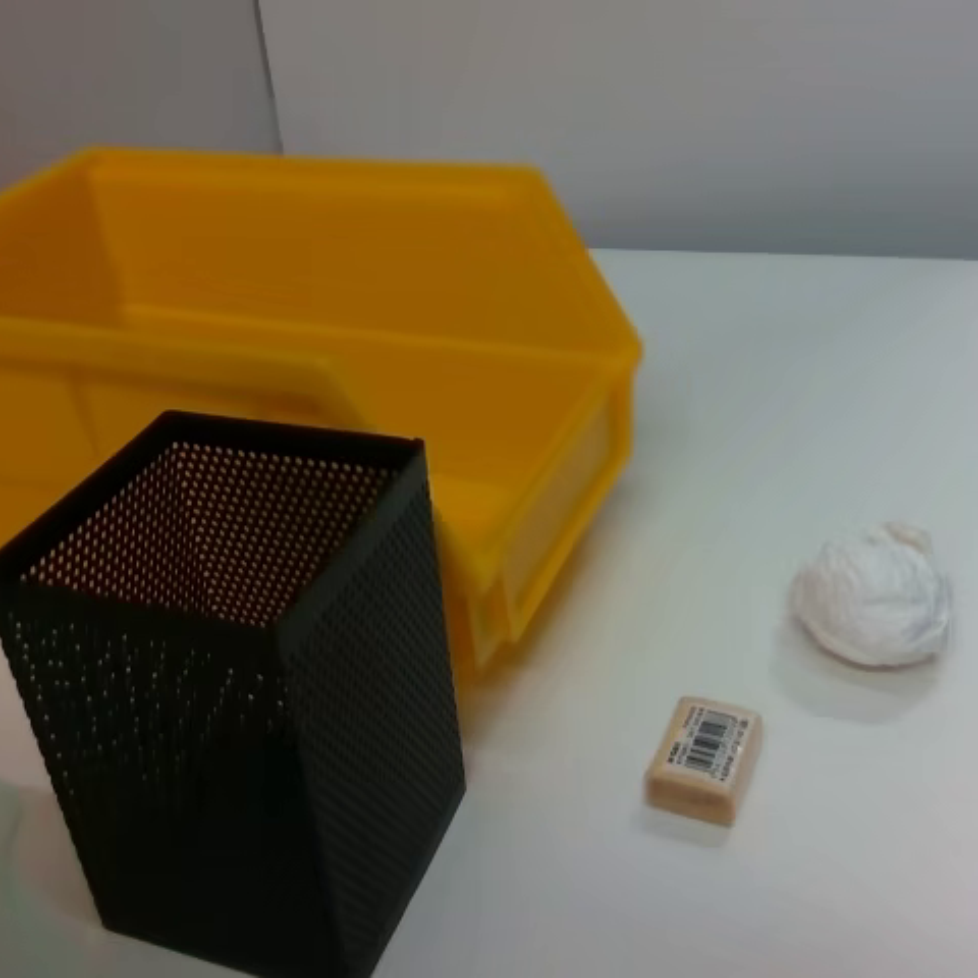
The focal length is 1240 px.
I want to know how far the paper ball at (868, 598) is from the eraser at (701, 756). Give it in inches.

roughly 2.7 inches

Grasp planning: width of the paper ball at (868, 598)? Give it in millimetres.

Around 39 millimetres across.

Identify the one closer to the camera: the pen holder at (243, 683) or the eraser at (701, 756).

The pen holder is the nearer one.

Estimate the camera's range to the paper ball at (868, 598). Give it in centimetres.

Depth: 34.3 centimetres.

